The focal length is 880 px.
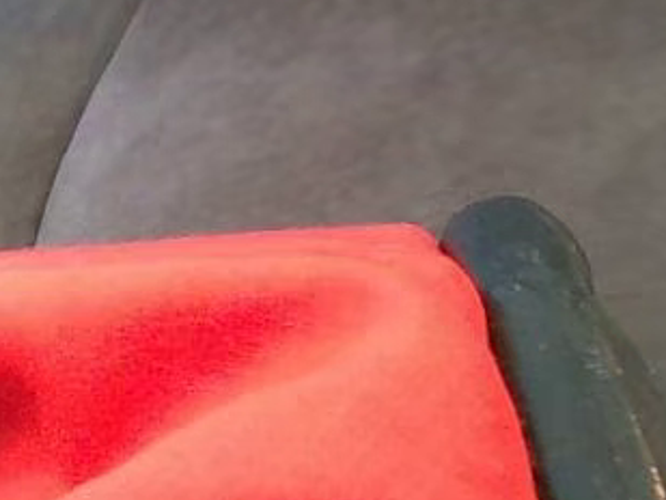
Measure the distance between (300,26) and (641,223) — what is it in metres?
0.249

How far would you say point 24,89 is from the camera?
0.580 metres

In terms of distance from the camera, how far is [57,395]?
62 millimetres

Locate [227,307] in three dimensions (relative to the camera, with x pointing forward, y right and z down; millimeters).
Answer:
(63, -8, 4)

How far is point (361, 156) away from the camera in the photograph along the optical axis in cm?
47.1

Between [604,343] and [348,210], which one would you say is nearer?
[604,343]

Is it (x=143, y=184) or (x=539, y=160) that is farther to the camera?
(x=143, y=184)

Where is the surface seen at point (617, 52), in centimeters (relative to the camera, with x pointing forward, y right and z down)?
(47.6, 15.6, -10.9)

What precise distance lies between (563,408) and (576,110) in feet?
1.369

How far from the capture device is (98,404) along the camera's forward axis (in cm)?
6.2

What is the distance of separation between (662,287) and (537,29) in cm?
17.6

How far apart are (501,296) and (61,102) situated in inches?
21.63

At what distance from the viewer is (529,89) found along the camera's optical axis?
1.542 feet

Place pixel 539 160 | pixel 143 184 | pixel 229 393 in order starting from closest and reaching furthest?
pixel 229 393, pixel 539 160, pixel 143 184

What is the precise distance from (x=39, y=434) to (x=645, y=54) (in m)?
0.467

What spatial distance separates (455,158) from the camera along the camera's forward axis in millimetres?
455

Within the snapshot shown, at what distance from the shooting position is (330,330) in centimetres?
6.2

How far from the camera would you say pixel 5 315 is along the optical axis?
0.063 meters

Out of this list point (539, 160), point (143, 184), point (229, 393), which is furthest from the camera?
point (143, 184)

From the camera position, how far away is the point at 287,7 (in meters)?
0.567

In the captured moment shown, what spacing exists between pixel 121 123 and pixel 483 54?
22.8 centimetres

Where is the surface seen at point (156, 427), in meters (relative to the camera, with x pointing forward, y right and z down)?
(0.062, -0.012, 0.012)
